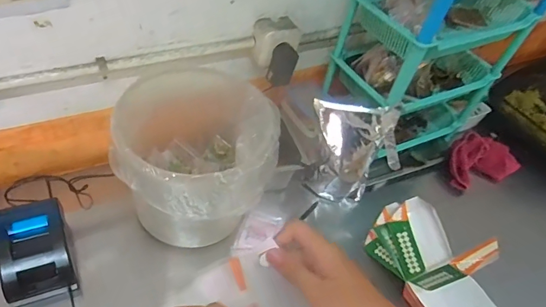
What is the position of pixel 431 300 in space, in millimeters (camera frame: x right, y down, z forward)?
(307, 291, 849)

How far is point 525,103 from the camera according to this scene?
1.23 m

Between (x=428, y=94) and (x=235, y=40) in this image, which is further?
(x=428, y=94)

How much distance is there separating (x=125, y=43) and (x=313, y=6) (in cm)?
38.5

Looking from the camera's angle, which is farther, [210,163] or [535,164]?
[535,164]

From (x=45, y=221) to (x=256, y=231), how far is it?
15.02 inches

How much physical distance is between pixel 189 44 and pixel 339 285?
1.708 ft

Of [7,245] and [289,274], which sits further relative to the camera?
[7,245]

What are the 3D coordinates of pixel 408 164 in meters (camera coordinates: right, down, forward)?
(0.299, 0.026, 0.984)

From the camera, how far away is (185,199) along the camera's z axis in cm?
61.3

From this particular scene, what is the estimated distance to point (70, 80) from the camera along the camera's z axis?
65.4 cm

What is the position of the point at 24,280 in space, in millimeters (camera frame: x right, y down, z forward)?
(-399, 203, 593)

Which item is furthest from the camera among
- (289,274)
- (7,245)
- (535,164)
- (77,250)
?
(535,164)

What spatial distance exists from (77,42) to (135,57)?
10.0 cm

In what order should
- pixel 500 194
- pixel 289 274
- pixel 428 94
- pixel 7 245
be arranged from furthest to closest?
pixel 500 194, pixel 428 94, pixel 7 245, pixel 289 274

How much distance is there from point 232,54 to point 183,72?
11.8 cm

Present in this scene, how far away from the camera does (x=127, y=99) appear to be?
2.129 feet

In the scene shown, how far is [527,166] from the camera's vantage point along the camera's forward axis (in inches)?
56.00

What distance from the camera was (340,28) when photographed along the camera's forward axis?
0.87 m

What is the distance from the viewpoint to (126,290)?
2.646ft

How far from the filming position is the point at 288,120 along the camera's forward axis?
88.0 cm

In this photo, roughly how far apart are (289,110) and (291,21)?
0.573 feet

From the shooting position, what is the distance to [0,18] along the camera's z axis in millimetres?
553
